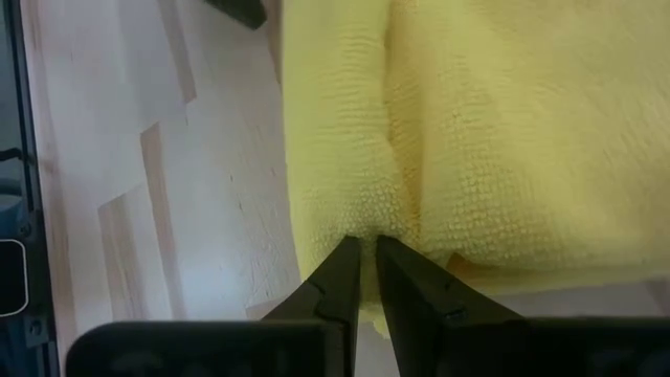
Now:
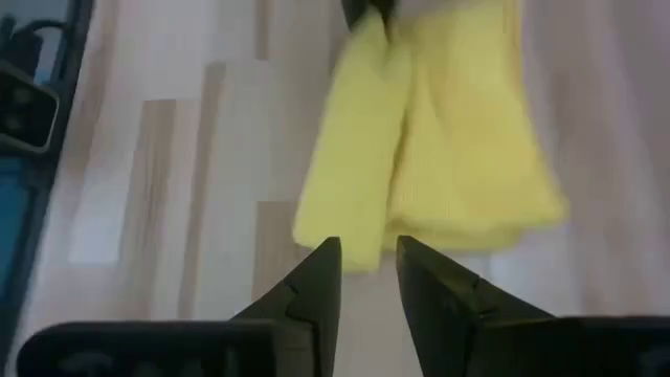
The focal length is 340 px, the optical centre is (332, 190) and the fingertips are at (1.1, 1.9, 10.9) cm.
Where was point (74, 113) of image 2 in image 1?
[50, 248]
